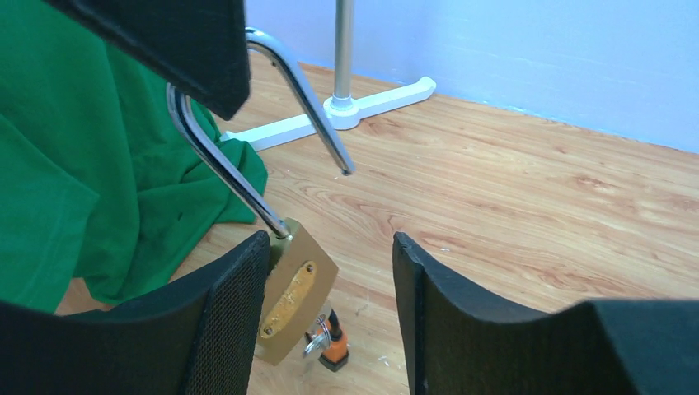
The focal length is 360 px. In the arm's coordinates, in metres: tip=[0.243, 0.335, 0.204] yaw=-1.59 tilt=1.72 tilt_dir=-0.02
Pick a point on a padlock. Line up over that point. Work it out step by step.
Padlock: pixel (297, 309)
Going straight down, the gripper lands at: (332, 293)
Gap right in the picture ≈ -0.016 m
Gap up in the picture ≈ -0.010 m
Picture right, in the arm's axes = (cos(yaw), sin(yaw)) = (cos(-1.59), sin(-1.59)) = (-0.019, -1.000)
Picture up, in the arm's axes = (-sin(yaw), cos(yaw)) = (1.000, -0.019)
Move = gap right × picture right + gap up × picture up = -0.016 × (-0.019, -1.000) + (-0.010) × (1.000, -0.019) = (-0.010, 0.016) m
New position = tip + move = (0.243, 0.335) + (-0.010, 0.016) = (0.233, 0.351) m
Distance to move = √((-0.010)² + 0.016²) = 0.019 m
Lined up before the move (within 0.02 m)? 0.019 < 0.02, so yes
